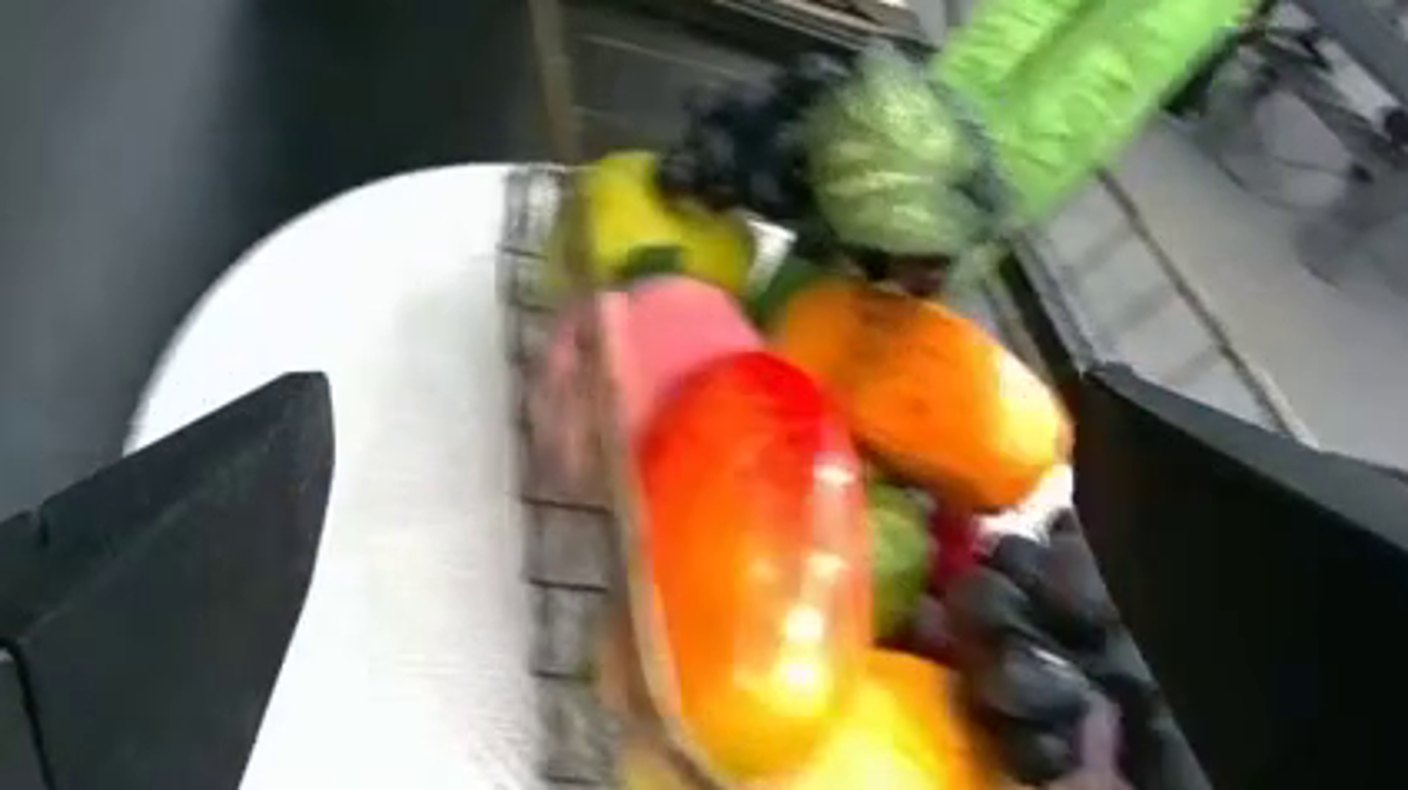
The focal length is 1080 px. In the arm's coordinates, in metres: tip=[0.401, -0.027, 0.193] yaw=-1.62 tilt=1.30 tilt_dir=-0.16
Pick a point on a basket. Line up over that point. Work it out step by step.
Basket: at (586, 688)
Where the gripper would land: below the image
Gap right in the image ≈ 0.056 m
Gap up in the image ≈ 0.087 m
Image right, in the arm's axes = (cos(yaw), sin(yaw)) = (cos(-1.62), sin(-1.62)) = (-0.049, -0.999)
Image up, in the arm's axes = (-sin(yaw), cos(yaw)) = (0.999, -0.049)
Move = gap right × image right + gap up × image up = 0.056 × (-0.049, -0.999) + 0.087 × (0.999, -0.049) = (0.084, -0.060) m
Target = tip + move = (0.401, -0.027) + (0.084, -0.060) = (0.485, -0.087) m
Length of the move = √(0.084² + (-0.060)²) = 0.103 m
Already lined up (within 0.02 m)? 0.103 ≥ 0.02, so no
